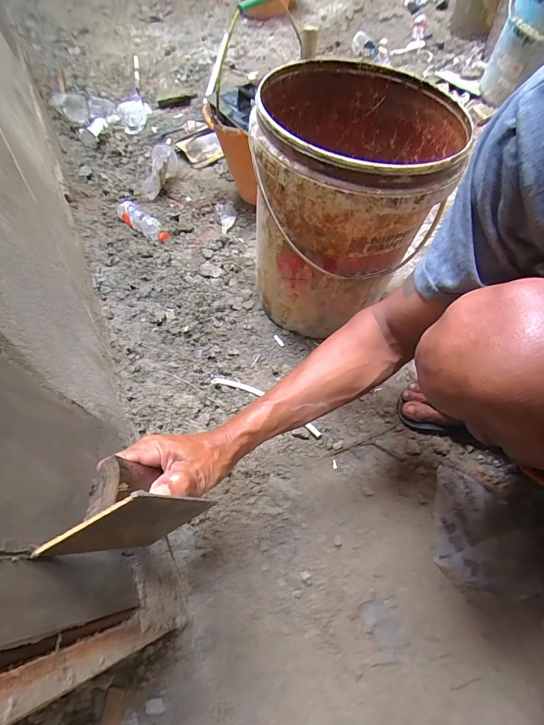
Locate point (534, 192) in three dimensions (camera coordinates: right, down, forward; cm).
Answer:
(18.1, -11.7, 24.0)

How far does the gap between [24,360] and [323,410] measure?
31.7 centimetres

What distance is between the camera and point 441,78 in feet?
3.677

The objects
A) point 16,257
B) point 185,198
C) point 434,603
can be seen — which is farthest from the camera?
point 185,198

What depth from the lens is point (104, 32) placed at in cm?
143.7

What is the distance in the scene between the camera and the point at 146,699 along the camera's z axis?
0.387 m

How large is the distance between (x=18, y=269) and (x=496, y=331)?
1.601 ft

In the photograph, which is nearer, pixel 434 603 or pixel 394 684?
pixel 394 684

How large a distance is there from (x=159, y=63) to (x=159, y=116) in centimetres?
28.6

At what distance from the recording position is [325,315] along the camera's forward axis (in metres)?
0.645

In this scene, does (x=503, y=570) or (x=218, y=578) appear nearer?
(x=218, y=578)

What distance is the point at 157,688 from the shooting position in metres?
0.390

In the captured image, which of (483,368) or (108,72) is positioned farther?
(108,72)

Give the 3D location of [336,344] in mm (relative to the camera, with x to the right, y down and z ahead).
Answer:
(79, -22, 429)

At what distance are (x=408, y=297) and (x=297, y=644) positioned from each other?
44.3cm

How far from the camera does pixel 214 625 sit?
1.404 ft

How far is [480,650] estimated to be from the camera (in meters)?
0.454

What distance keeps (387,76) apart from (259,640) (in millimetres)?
820

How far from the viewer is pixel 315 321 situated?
0.664 metres

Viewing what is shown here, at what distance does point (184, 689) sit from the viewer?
1.288ft

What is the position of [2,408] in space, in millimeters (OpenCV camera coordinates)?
(-200, 34, 260)

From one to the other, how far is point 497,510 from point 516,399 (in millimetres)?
435

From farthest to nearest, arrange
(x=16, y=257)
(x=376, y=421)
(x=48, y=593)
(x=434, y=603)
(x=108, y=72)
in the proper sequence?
(x=108, y=72) → (x=376, y=421) → (x=434, y=603) → (x=16, y=257) → (x=48, y=593)
